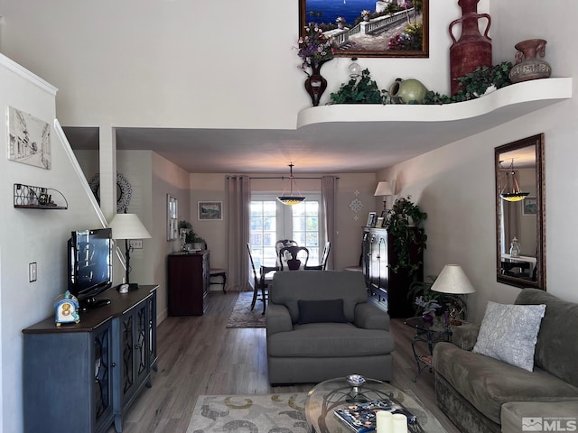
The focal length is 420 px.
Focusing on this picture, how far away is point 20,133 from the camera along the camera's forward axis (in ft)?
8.61

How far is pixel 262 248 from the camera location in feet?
29.2

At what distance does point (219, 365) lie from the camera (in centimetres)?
422

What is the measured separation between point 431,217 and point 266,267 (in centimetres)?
261

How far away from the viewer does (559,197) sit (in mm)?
3211

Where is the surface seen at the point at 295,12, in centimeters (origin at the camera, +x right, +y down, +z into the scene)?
(7, -208, 422)

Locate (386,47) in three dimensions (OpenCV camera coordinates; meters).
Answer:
(1.02, -1.76, 4.31)

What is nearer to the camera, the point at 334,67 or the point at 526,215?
the point at 526,215

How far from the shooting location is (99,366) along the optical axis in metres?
2.73

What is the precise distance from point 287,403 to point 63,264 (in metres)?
2.05

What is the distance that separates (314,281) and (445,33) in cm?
292

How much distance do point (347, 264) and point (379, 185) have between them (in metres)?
2.15

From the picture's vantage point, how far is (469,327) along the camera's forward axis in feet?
11.2

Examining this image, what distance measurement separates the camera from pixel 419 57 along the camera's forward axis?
168 inches

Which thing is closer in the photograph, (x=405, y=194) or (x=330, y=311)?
(x=330, y=311)

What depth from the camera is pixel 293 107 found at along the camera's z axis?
4199 mm

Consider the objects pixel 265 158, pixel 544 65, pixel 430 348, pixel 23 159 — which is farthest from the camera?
pixel 265 158

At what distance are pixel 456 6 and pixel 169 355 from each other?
15.7 feet

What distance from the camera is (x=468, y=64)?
13.1ft

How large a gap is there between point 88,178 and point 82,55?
177 cm

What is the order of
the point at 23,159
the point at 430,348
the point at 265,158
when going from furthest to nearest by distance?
1. the point at 265,158
2. the point at 430,348
3. the point at 23,159

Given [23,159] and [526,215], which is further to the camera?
[526,215]

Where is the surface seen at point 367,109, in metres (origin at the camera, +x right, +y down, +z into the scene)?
(0.73, -0.99, 3.86)
